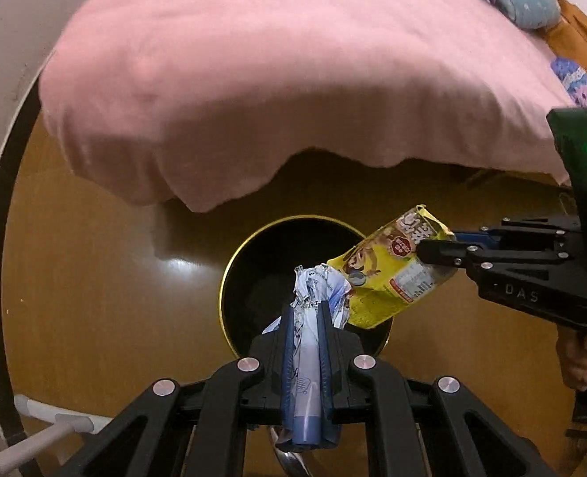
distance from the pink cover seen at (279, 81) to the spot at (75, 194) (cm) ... 64.6
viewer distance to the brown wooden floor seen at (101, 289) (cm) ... 50.5
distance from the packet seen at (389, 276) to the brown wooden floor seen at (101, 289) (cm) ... 61.3
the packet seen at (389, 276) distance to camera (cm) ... 17.2
